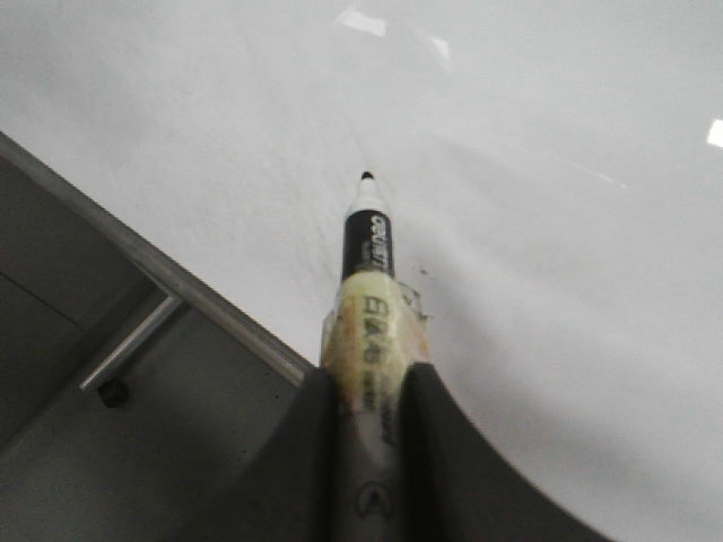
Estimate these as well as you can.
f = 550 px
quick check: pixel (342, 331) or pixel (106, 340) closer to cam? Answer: Pixel (342, 331).
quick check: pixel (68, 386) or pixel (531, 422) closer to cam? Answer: Pixel (531, 422).
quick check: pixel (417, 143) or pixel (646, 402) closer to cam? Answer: Pixel (646, 402).
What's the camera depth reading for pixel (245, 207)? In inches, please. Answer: Around 12 inches.
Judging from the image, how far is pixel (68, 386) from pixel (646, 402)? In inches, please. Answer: Straight line: 57 inches.
